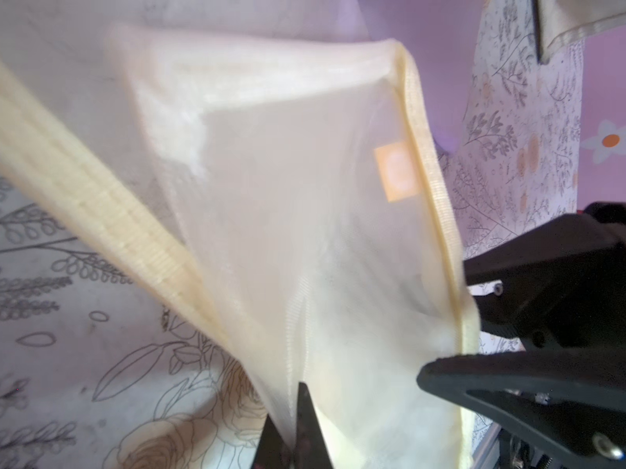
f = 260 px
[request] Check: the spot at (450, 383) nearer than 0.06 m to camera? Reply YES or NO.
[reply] NO
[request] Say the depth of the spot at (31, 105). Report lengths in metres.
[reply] 0.06 m
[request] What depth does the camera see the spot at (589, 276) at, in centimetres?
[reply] 12 cm
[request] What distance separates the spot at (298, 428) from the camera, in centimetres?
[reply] 7 cm
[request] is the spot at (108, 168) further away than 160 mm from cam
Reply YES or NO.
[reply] NO
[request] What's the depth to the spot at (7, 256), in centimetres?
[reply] 6 cm
